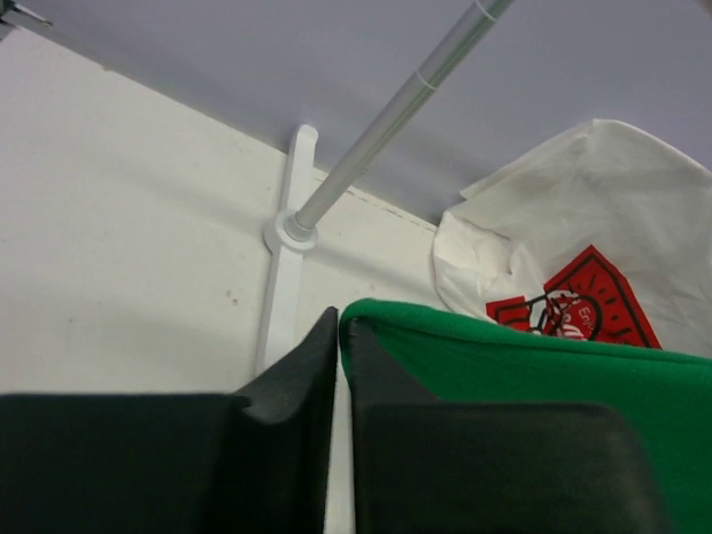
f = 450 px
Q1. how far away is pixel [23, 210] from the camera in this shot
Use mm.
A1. Depth: 399 mm.

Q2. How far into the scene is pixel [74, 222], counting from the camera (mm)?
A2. That's 416 mm.

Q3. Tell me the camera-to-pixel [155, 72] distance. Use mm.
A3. I'd say 567 mm.

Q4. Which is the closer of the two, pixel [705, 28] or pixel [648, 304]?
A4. Closer: pixel [705, 28]

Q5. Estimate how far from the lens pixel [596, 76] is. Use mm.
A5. Approximately 538 mm.

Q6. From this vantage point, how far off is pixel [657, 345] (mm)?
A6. That's 551 mm.

